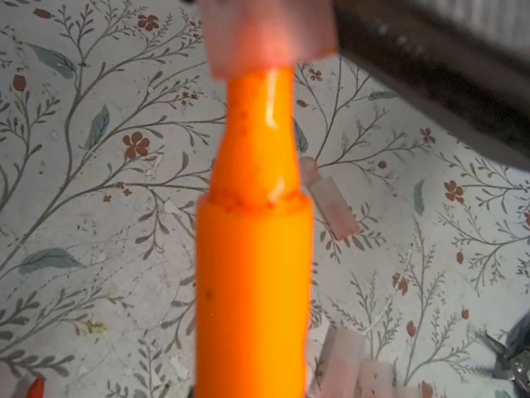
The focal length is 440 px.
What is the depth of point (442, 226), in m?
0.309
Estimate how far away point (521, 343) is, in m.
0.280
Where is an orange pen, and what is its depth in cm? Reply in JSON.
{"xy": [253, 220], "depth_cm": 5.0}
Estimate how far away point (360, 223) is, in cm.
28.2
